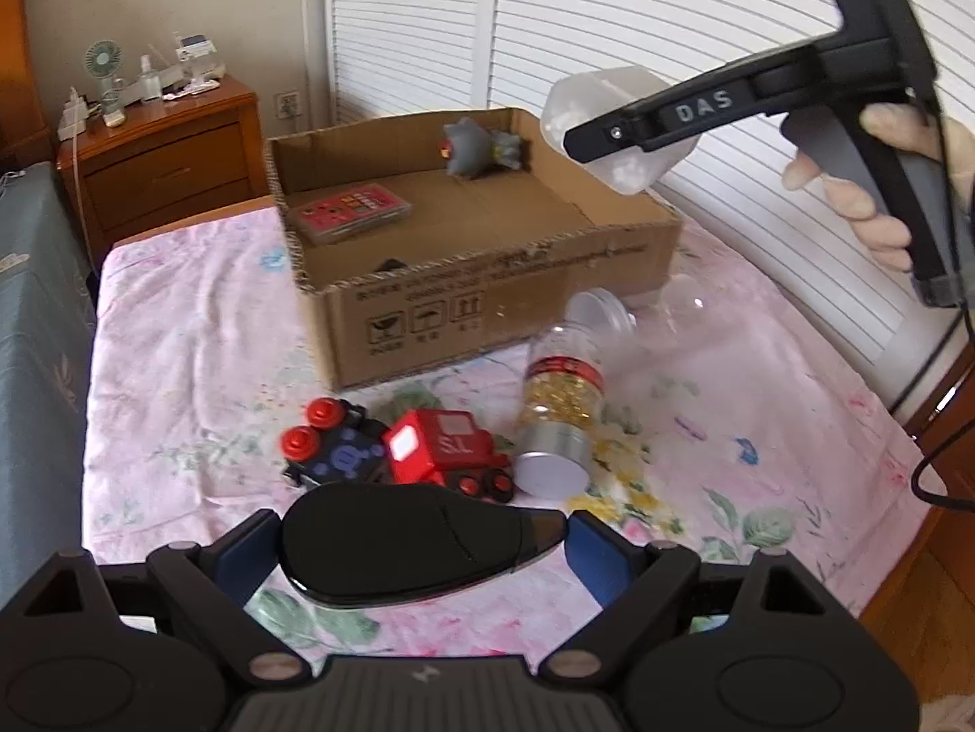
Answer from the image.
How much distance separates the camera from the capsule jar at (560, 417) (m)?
0.235
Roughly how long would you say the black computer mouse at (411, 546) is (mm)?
79
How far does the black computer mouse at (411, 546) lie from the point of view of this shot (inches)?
5.4
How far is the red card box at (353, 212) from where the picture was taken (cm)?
37.8
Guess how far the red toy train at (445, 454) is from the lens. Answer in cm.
21.9
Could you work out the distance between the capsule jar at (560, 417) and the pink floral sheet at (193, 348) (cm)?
24.1
